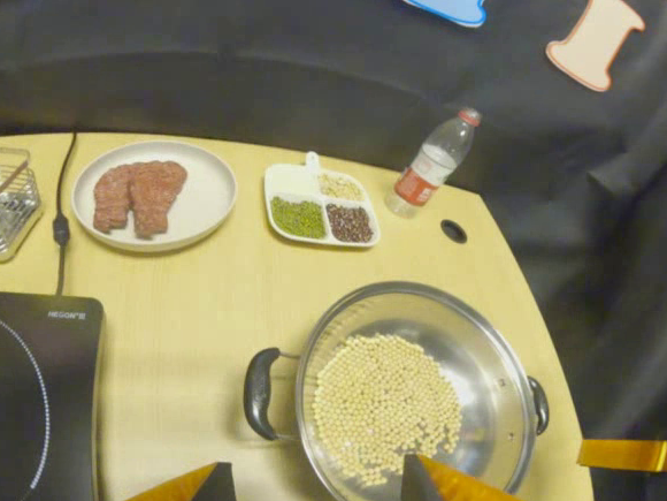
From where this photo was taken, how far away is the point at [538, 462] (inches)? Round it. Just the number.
13
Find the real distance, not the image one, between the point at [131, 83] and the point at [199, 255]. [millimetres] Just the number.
334
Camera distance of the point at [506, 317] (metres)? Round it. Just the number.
0.52
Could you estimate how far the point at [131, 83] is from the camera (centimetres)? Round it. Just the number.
44
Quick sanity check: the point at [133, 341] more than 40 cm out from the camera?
no
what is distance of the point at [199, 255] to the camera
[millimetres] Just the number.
391
